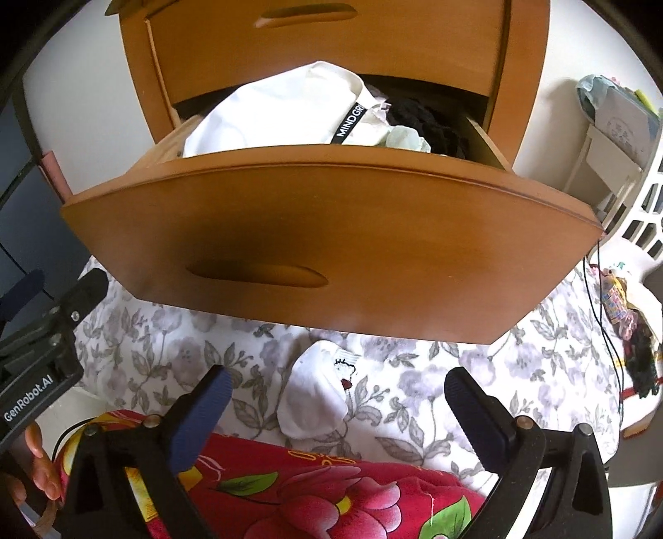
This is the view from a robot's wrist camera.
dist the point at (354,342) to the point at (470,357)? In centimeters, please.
Approximately 16.2 centimeters.
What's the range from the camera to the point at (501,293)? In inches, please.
The point at (501,293) sits about 5.0 inches away.
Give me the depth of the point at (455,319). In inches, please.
I'd estimate 6.2 inches.
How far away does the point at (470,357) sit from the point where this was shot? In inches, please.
It's roughly 11.9 inches from the lens.
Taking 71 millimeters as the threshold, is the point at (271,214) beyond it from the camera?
yes
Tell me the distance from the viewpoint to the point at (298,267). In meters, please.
Roughly 0.138 meters from the viewpoint.
